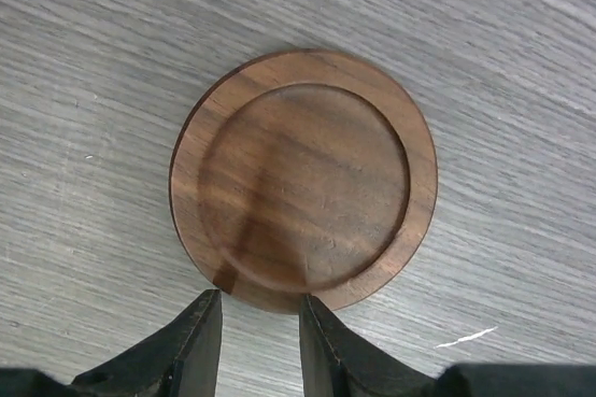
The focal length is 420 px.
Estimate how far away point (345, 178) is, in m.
0.141
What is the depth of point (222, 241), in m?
0.145
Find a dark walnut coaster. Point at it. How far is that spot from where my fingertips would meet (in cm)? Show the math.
Where the fingertips would meet: at (258, 300), depth ≈ 14.9 cm
Dark walnut coaster: at (303, 180), depth ≈ 14.1 cm
Ahead = object depth − fingertip depth = 14.1 − 14.9 = -0.8 cm
Right of the fingertips ≈ 1.5 cm
Down from the fingertips ≈ -4.1 cm
Straight-line distance = √(ahead² + right² + down²) = √((-0.8)² + 1.5² + (-4.1)²) = 4.4 cm
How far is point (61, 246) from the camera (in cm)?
15.0
